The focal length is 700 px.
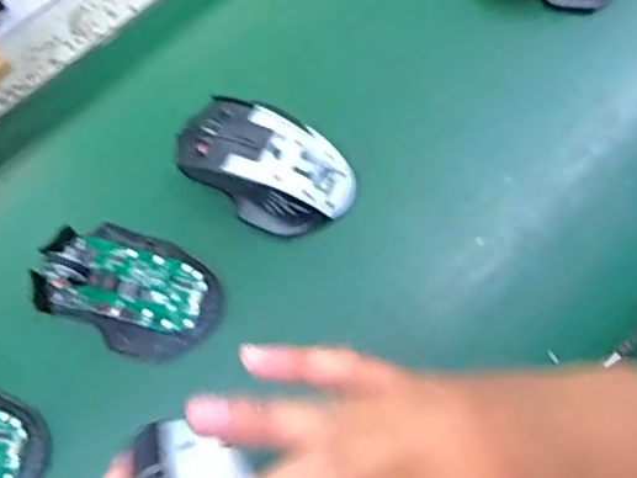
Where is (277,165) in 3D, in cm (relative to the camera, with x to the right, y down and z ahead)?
(-2.6, -4.6, 44.0)

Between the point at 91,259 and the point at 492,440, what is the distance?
0.933 feet

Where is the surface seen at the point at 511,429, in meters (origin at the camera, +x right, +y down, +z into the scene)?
(0.069, 0.068, 0.255)

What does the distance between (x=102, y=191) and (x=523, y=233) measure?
0.317 metres

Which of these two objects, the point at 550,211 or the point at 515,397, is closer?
the point at 515,397

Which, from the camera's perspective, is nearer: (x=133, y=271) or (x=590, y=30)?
(x=133, y=271)

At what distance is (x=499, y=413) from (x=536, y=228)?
0.780 ft

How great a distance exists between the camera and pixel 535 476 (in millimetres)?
240

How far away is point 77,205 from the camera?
53.7 centimetres

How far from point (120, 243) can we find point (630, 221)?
1.100ft

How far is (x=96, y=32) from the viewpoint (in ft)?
1.677

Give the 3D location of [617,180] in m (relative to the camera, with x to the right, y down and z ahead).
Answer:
(0.202, -0.040, 0.483)

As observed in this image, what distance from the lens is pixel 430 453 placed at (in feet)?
0.776

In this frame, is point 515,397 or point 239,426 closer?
point 239,426

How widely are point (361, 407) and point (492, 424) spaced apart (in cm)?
4.6

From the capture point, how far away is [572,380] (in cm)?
28.9

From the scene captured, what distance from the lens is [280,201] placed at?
442mm

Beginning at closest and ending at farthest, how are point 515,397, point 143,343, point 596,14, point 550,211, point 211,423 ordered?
point 211,423, point 515,397, point 143,343, point 550,211, point 596,14

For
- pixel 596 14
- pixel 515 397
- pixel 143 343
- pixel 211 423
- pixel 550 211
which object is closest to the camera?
pixel 211 423

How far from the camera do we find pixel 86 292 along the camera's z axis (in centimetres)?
43.1

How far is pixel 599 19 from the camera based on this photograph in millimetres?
529

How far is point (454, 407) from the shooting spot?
0.828 feet

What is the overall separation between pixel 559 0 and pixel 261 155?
26.5 cm
